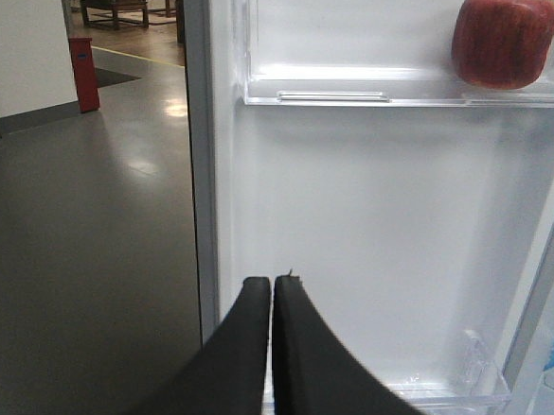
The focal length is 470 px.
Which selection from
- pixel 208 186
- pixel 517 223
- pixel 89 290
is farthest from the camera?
pixel 89 290

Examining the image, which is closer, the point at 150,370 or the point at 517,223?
the point at 517,223

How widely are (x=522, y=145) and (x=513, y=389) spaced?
274 mm

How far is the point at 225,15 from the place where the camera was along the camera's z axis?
0.318 metres

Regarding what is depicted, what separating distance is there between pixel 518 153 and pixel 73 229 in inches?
81.38

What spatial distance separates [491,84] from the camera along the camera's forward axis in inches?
13.31

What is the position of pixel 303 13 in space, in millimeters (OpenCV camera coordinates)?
(20, -148, 353)

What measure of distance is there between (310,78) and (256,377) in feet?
1.027

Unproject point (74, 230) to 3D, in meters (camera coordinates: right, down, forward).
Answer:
(-0.918, 0.103, 2.132)

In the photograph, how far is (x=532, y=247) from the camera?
0.447 metres

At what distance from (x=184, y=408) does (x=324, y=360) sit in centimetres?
2.4

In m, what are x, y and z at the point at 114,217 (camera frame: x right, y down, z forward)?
(-0.776, 0.049, 2.234)

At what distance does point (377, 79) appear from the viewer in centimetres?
36.1

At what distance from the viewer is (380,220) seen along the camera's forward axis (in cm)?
45.8

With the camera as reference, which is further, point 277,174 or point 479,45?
point 277,174

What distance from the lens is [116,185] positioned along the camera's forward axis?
253.1 centimetres

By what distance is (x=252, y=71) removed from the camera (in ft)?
1.141

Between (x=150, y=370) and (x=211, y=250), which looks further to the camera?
(x=150, y=370)

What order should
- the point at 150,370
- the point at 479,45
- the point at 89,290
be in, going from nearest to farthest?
the point at 479,45 → the point at 150,370 → the point at 89,290

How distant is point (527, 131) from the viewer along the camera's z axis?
405mm

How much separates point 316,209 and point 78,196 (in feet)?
7.335

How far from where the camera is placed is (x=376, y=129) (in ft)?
1.328

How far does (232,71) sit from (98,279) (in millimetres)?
1668
